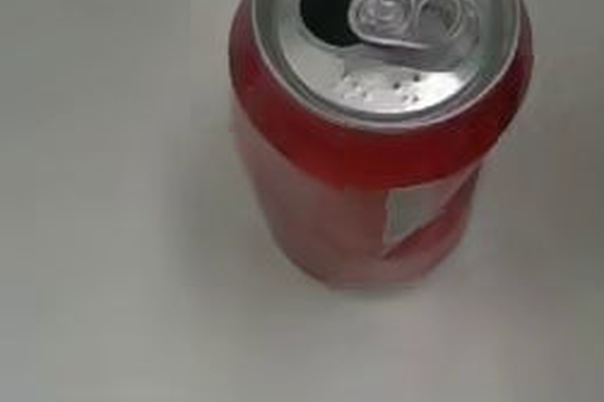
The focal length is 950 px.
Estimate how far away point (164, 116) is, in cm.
31.7
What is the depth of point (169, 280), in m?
0.296
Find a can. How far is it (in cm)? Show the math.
Position in the image: (371, 87)
Edge pixels: (231, 29), (492, 146)
Apparent size = sqrt((492 - 231)**2 + (146 - 29)**2) = 286 px
True size ~ 6.1 cm
Depth = focal length * true size / apparent size = 950 * 6.1 / 286 = 20.3 cm
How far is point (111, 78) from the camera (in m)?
0.324
